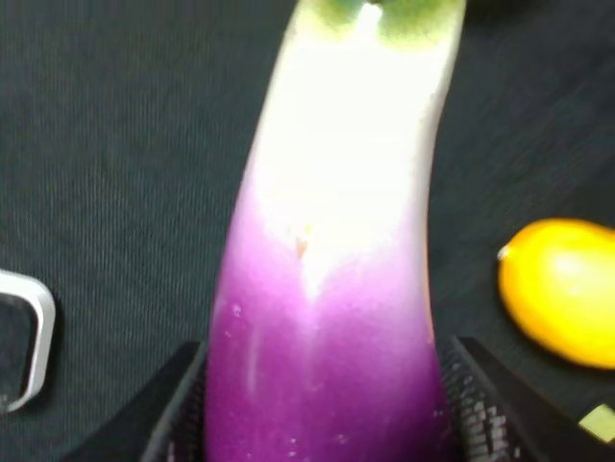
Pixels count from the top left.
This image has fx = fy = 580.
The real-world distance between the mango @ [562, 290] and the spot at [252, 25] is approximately 0.181 metres.
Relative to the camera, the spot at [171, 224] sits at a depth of 0.281 metres.
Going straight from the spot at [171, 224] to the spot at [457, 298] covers 0.148 metres.
